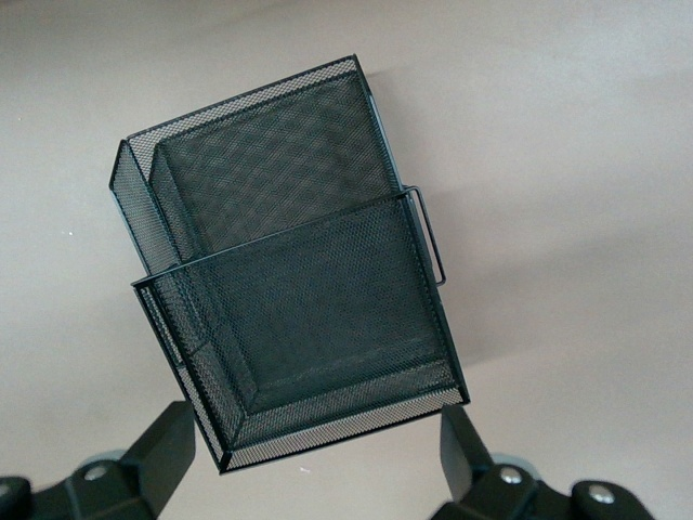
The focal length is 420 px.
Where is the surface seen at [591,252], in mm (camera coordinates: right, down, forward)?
(287, -10, 492)

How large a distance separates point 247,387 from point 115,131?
1.106ft

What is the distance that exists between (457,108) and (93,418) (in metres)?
0.60

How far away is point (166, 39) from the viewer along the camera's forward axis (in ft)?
1.50

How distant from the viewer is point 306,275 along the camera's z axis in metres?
0.50

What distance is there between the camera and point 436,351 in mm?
492

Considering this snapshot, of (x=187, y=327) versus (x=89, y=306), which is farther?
(x=89, y=306)

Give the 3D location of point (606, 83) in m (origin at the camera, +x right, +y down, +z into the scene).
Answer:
(0.283, -0.195, 0.456)

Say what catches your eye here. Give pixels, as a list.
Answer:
- mesh basket [293,272]

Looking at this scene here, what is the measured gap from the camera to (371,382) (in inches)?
18.35

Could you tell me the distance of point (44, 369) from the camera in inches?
21.27

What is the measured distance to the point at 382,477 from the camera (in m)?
0.56

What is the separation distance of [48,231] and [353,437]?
17.15 inches

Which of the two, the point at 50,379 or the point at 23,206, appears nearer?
the point at 23,206

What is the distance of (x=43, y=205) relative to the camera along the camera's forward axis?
1.632 ft

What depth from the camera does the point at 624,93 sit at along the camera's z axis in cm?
45.7

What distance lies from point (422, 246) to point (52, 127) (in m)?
0.45

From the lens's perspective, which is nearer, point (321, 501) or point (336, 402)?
point (336, 402)
